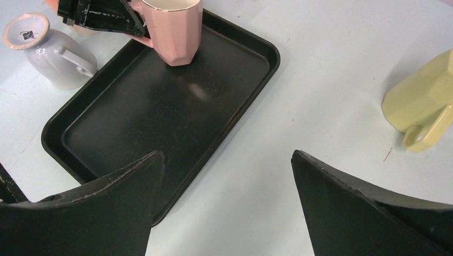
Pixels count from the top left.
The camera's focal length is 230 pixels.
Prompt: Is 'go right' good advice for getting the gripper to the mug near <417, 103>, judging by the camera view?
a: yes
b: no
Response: a

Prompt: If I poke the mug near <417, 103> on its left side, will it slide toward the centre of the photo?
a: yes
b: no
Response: b

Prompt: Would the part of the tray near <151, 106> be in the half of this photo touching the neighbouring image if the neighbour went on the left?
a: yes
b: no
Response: a

